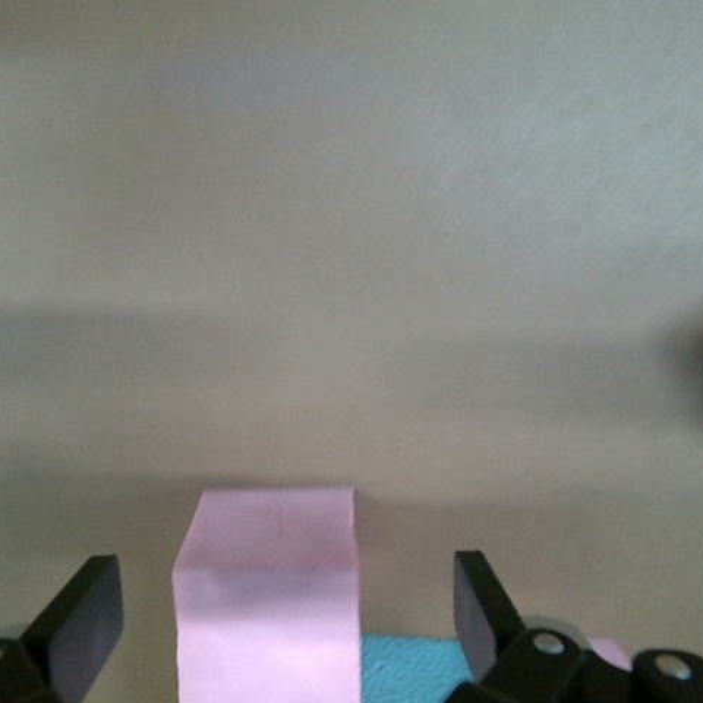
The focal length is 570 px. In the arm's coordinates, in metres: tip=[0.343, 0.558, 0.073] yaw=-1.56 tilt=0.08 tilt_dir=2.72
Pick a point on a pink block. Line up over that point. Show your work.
Pink block: at (267, 567)
Spot straight below the gripper: (306, 461)
Error right in the image ≈ -0.009 m
Error up in the image ≈ -0.014 m
Image right, in the arm's axes = (cos(yaw), sin(yaw)) = (cos(-1.56), sin(-1.56)) = (0.011, -1.000)
Image up, in the arm's axes = (-sin(yaw), cos(yaw)) = (1.000, 0.011)
Move = error right × image right + error up × image up = -0.009 × (0.011, -1.000) + (-0.014) × (1.000, 0.011) = (-0.014, 0.009) m
Goal = tip + move = (0.343, 0.558) + (-0.014, 0.009) = (0.329, 0.567) m
Distance to move = √((-0.014)² + 0.009²) = 0.017 m
Lined up to begin with (within 0.02 m)? 0.017 < 0.02, so yes
